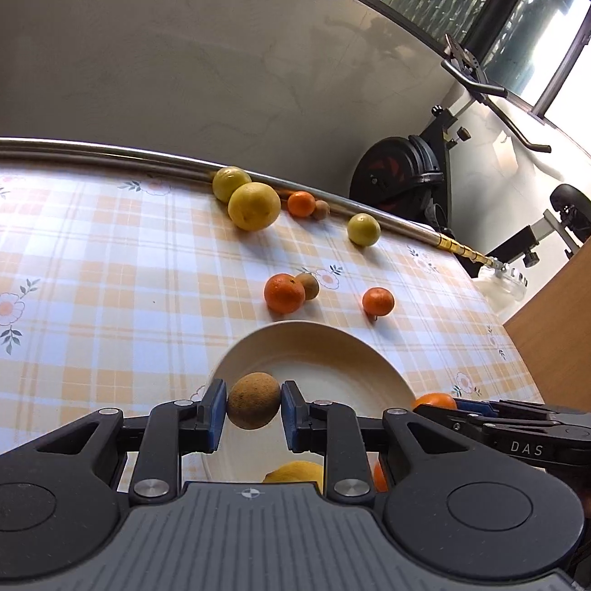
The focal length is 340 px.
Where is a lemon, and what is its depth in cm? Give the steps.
Location: (253, 208)
Opposite edges: (235, 224), (272, 188)
Span in pixels = sqrt((272 - 235)**2 + (224 - 188)**2) = 52 px
Real span ~ 5.7 cm
Distance = focal length * real span / span in pixels = 340 * 5.7 / 52 = 37.3 cm
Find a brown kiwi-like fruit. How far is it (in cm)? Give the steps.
Location: (253, 398)
Opposite edges: (253, 373), (253, 429)
Span in pixels = 429 - 373 = 56 px
Real span ~ 2.5 cm
Distance = focal length * real span / span in pixels = 340 * 2.5 / 56 = 15.2 cm
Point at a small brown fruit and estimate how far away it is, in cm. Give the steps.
Location: (307, 280)
Opposite edges: (302, 272), (315, 297)
Span in pixels = sqrt((315 - 302)**2 + (297 - 272)**2) = 28 px
Real span ~ 2.7 cm
Distance = focal length * real span / span in pixels = 340 * 2.7 / 28 = 32.8 cm
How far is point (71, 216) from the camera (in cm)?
29.6
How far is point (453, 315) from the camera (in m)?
0.448
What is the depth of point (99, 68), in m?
0.962
